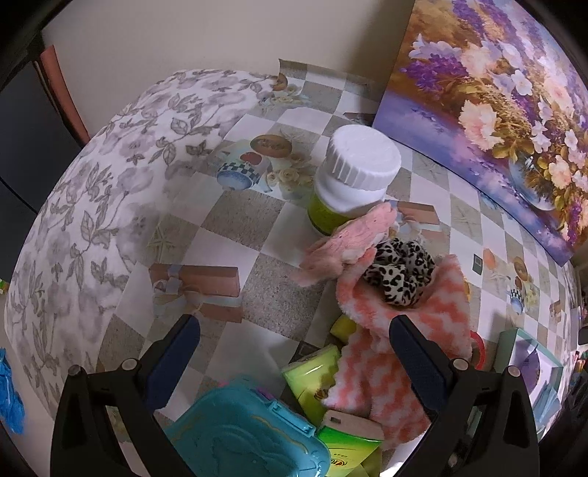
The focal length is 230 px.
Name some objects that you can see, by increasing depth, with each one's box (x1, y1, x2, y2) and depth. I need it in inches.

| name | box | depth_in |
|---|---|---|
| white plastic bottle | [308, 124, 401, 235] | 4.9 |
| pink striped cloth | [323, 248, 472, 449] | 5.3 |
| leopard print scrunchie | [363, 238, 435, 306] | 5.5 |
| green box | [282, 345, 340, 427] | 5.8 |

